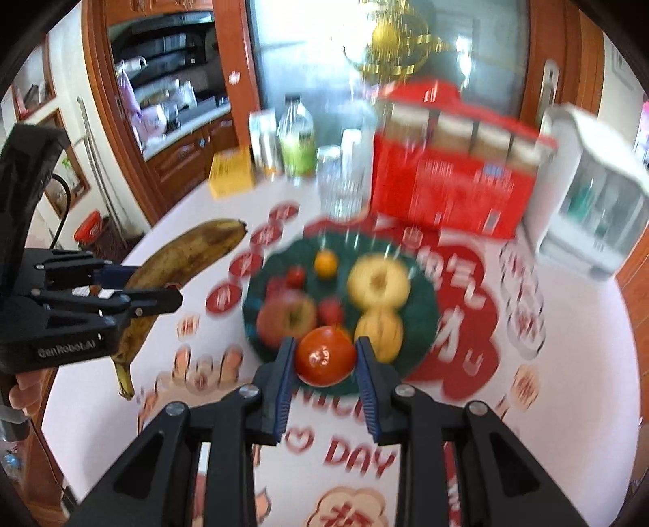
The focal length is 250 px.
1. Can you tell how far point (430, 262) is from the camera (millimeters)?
357 millimeters.
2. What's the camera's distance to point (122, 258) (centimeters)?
105.5 centimeters.
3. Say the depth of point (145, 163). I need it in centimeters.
86.6 centimeters.
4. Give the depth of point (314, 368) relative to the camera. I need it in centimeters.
10.7 centimeters.
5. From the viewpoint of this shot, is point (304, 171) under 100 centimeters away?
Yes.
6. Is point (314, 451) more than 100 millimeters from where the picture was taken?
Yes.
